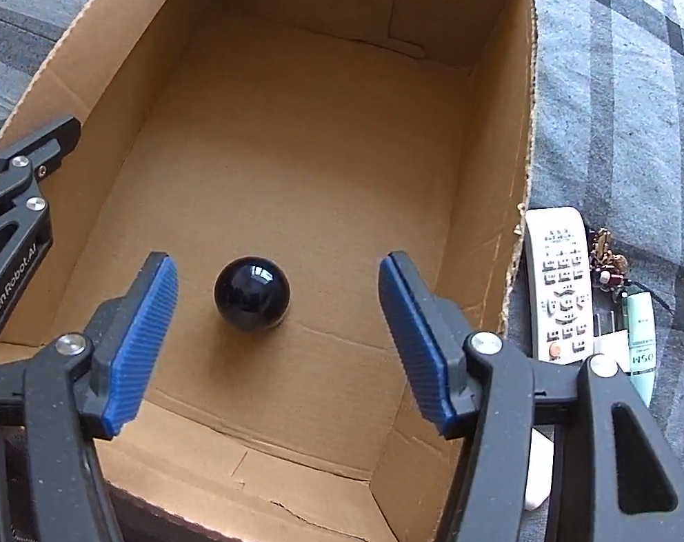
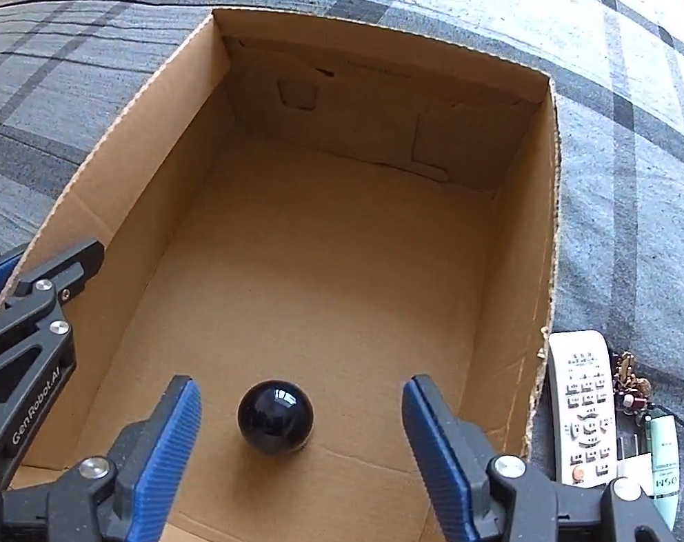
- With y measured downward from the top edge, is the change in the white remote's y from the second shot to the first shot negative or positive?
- negative
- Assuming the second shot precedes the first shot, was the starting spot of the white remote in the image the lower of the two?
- yes
